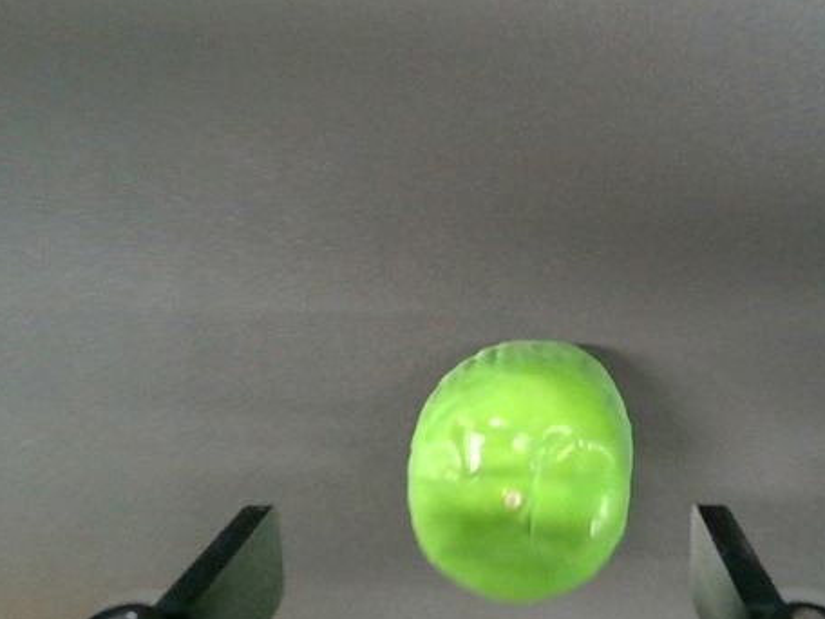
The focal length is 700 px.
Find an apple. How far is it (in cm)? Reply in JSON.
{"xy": [518, 467], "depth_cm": 17.5}
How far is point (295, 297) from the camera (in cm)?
24.5
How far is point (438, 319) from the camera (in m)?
0.243
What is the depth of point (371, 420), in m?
0.245
